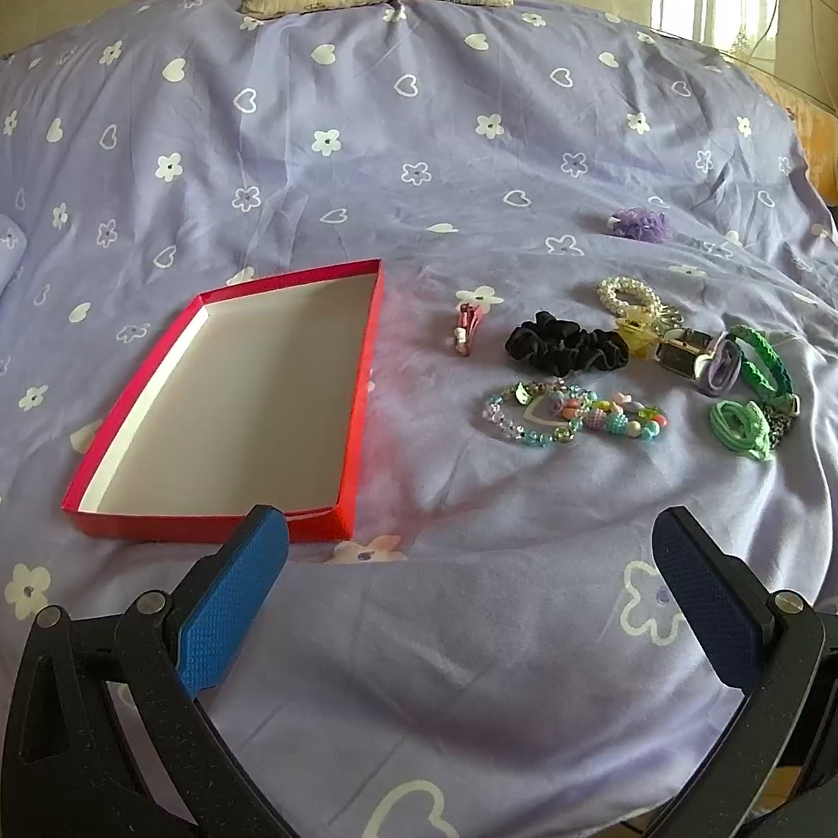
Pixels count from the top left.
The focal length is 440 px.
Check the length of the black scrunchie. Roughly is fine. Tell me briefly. About 9 centimeters, I think.
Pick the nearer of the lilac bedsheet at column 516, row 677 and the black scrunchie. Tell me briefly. Going with the lilac bedsheet.
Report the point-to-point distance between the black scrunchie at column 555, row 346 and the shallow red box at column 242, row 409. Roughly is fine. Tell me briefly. Somewhere around 23 centimeters.
